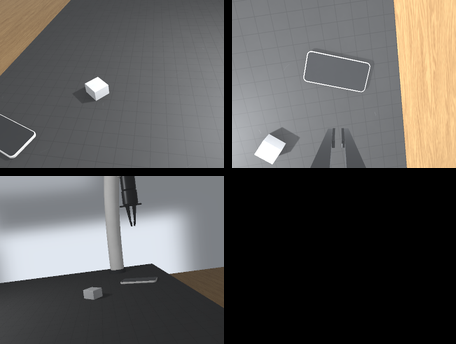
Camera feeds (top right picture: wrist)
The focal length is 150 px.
Question: From the camera, how far is the block @ (269, 149) in mm? No need to be exact.
Answer: about 364 mm

Question: Depth to the phone @ (336, 71), please. Give it in mm. No need to be exact.
Answer: about 361 mm

Question: depth of the point at (291, 163)
Give it in mm. No need to be exact.
Answer: about 408 mm

Question: what is distance of the point at (246, 144) to the camera
Give it in mm. No need to be exact.
Answer: about 392 mm

Question: Taking 200 mm as the threshold, is the point at (278, 122) beyond it from the camera?
Answer: yep

